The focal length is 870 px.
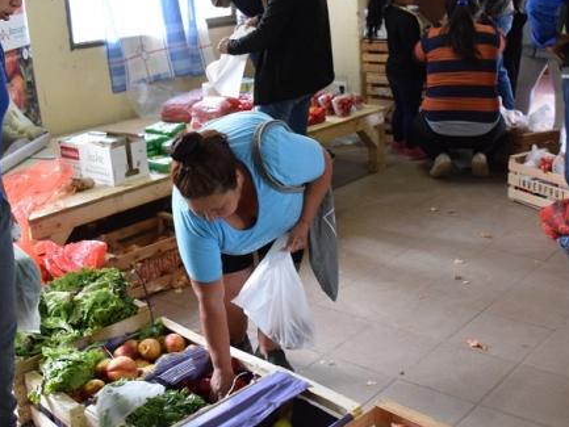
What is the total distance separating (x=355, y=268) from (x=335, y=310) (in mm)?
495

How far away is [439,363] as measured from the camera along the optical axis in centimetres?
322

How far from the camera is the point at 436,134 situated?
545 centimetres

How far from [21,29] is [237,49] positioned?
1.59 metres

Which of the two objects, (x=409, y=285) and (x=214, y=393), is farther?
(x=409, y=285)

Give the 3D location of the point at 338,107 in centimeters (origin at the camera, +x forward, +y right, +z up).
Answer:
(547, 34, 67)

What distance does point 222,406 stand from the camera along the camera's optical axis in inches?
92.1

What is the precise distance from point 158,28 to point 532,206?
265cm

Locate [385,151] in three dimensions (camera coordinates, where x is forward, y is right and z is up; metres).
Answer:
(6.25, 0.73, 0.45)

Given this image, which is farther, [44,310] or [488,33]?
[488,33]

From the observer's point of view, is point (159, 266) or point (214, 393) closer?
point (214, 393)

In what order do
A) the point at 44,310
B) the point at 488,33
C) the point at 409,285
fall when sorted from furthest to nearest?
1. the point at 488,33
2. the point at 409,285
3. the point at 44,310

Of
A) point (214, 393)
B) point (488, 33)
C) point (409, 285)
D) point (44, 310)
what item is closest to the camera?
point (214, 393)

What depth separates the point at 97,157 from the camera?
4068mm

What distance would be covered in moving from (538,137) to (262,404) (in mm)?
3659

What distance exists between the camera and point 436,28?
529 cm

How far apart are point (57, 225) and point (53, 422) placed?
1.17 meters

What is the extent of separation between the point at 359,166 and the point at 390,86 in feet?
2.11

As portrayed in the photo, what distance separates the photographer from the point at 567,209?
4343mm

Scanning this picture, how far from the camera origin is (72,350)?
9.43 ft

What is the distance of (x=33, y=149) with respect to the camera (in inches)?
195

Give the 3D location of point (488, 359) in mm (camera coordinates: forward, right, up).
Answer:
(3219, 759, -544)

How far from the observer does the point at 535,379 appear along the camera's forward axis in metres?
3.06
